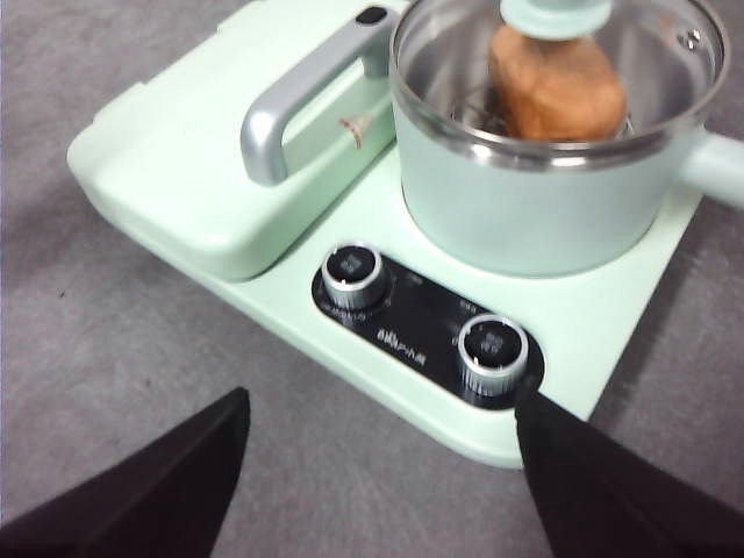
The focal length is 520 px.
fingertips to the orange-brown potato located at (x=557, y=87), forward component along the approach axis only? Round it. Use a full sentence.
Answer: Projected onto the approach axis, the distance from the fingertips to the orange-brown potato located at (x=557, y=87) comes to 6in.
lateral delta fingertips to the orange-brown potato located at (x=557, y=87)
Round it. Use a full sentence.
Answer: Centering the tool tip on the orange-brown potato located at (x=557, y=87) calls for a sideways translation of 3in to the right.
